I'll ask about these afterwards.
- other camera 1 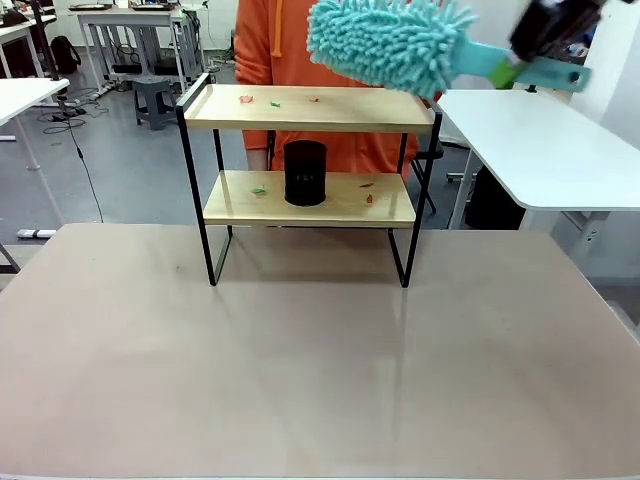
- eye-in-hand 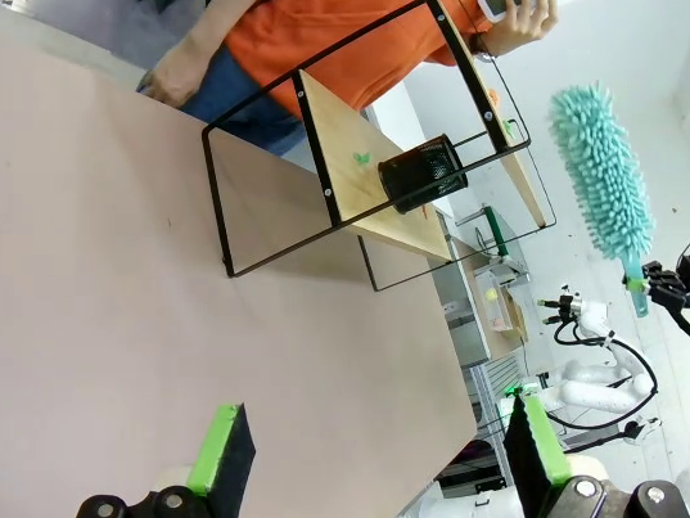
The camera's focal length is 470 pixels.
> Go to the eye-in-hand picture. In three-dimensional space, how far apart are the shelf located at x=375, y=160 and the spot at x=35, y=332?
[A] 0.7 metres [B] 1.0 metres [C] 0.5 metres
[C] 0.5 metres
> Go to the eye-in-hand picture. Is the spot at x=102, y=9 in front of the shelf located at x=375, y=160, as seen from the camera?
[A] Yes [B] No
[B] No
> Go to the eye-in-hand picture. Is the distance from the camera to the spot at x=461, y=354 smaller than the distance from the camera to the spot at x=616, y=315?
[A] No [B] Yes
[B] Yes
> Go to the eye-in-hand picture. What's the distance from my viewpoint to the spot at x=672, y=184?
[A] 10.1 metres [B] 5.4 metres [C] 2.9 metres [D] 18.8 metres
[C] 2.9 metres
